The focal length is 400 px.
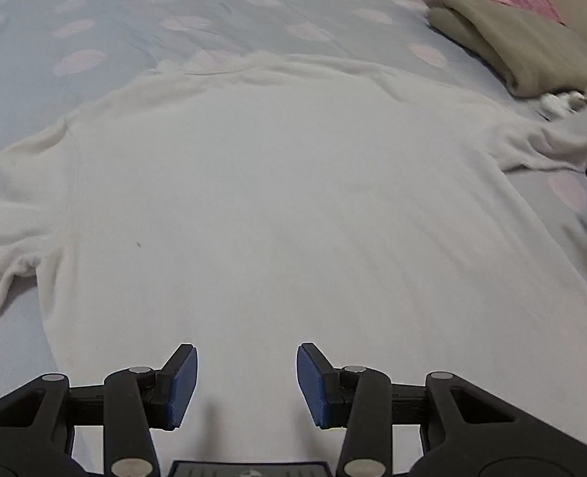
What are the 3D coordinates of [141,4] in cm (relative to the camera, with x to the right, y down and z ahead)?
(-24.8, -40.8, 55.9)

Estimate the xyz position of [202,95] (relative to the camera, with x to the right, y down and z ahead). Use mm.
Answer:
(-92, -149, 384)

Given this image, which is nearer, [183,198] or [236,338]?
[236,338]

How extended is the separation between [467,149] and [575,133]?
0.184 m

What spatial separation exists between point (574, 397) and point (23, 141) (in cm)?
52.3

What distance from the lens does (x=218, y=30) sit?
19.67 inches

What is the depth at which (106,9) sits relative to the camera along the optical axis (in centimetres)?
54.4

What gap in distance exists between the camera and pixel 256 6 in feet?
1.896

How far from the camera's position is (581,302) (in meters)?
0.291

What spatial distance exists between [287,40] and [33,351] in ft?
1.572

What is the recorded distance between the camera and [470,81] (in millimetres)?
512

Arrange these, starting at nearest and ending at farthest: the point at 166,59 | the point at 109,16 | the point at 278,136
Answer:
1. the point at 278,136
2. the point at 166,59
3. the point at 109,16

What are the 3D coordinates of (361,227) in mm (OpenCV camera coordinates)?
(51, -9, 296)

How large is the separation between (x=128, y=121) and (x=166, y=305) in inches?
8.13

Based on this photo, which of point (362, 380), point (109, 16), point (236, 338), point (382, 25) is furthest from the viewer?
point (382, 25)

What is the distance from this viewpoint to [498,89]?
0.516 meters

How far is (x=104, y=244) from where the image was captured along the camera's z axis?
10.20 inches

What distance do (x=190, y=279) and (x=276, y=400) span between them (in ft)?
0.315

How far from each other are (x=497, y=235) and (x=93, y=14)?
668mm

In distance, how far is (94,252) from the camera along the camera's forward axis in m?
0.254

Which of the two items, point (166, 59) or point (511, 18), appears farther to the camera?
point (511, 18)

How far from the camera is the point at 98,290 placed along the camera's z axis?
23.7cm

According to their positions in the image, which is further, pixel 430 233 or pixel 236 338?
pixel 430 233
